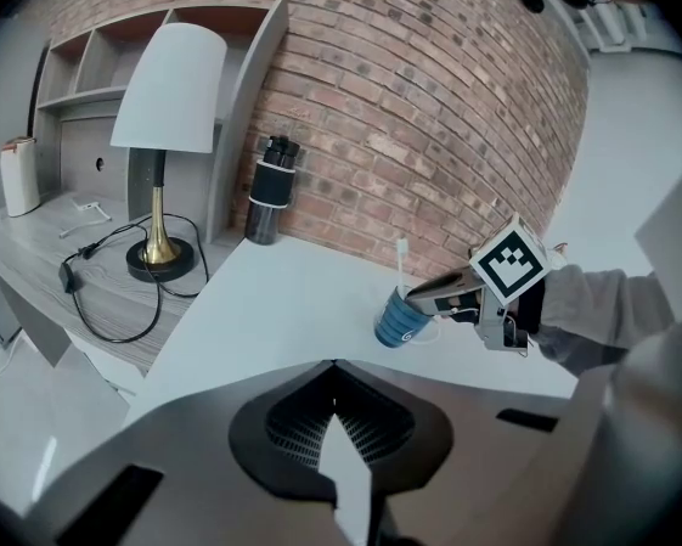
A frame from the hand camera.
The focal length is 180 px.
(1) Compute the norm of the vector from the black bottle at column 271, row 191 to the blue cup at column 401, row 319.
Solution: Roughly 35.5 cm.
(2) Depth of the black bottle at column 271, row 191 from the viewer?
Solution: Close to 36.0 cm.
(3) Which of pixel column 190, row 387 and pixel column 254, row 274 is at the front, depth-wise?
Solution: It's pixel column 190, row 387.
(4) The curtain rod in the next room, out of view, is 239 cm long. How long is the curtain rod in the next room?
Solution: The curtain rod in the next room is 239 cm long.
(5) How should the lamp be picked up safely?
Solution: Unplug it first, then grip it by its stem and keep the loose cord from snagging.
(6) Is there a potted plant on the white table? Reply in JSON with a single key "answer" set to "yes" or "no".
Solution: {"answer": "no"}
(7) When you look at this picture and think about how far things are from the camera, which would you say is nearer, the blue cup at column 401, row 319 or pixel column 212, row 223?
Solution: The blue cup at column 401, row 319, I think.
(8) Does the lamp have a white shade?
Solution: Yes, it does.
